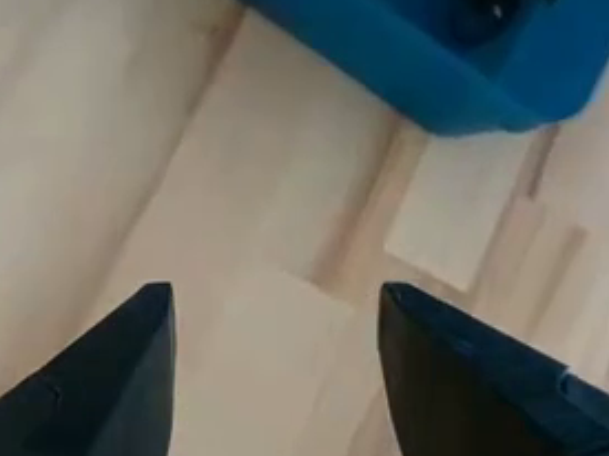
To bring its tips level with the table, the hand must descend 17.3 cm.
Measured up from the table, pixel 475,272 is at 0.0 cm.
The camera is 28.0 cm above the table.
